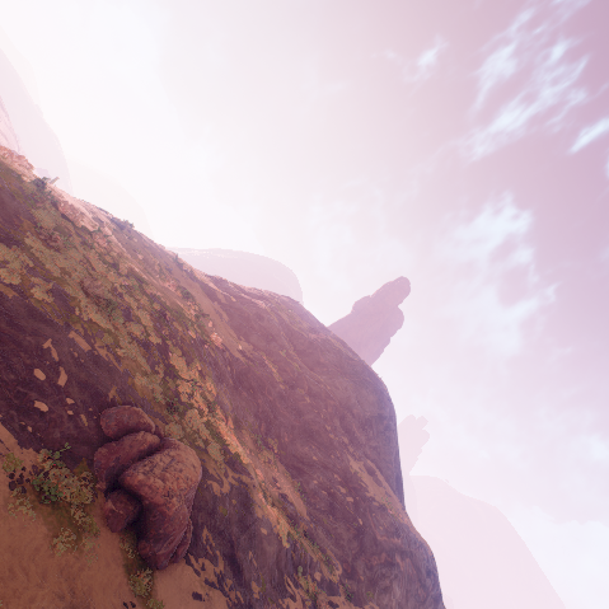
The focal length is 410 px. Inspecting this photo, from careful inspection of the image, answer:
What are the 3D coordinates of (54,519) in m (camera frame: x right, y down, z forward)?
(-6.92, 5.97, 11.11)

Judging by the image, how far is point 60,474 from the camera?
1231 centimetres

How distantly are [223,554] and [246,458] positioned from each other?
20.2 feet

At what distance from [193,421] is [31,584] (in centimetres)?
1124

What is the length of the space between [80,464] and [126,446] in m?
1.56

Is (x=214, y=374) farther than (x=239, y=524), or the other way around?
(x=214, y=374)

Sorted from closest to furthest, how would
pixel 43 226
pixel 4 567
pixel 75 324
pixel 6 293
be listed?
pixel 4 567, pixel 6 293, pixel 75 324, pixel 43 226

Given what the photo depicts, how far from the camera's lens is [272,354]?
40940 millimetres

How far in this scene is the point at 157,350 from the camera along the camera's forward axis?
21512 mm

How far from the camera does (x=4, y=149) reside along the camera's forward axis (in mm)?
21597

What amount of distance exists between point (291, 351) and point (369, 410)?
1207 cm

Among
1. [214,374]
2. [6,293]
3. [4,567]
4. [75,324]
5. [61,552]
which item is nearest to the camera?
[4,567]

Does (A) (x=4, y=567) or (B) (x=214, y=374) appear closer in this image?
(A) (x=4, y=567)

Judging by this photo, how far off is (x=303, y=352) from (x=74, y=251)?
31386 mm

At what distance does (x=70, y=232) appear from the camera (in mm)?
21428

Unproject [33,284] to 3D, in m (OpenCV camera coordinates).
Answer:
(-10.27, -0.72, 15.74)

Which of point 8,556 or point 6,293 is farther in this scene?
point 6,293

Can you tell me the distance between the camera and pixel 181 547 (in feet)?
46.8

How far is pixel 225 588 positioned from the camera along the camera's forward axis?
1561 cm

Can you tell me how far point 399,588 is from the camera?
1151 inches

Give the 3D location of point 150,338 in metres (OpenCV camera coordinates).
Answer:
(-8.06, 1.87, 21.46)

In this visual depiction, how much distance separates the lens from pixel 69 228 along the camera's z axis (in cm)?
2147

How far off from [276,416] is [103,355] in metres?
19.0
